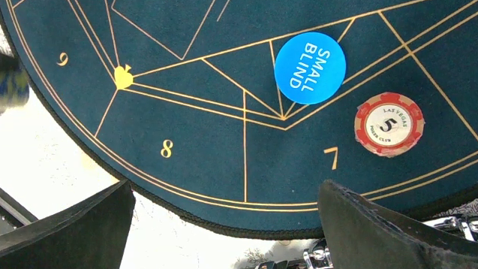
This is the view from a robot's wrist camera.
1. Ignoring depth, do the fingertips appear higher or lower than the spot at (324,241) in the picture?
higher
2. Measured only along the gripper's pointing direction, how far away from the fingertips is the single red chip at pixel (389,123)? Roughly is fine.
62mm
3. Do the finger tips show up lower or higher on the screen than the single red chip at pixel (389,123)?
lower
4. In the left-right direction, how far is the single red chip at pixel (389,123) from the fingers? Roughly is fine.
right by 104mm
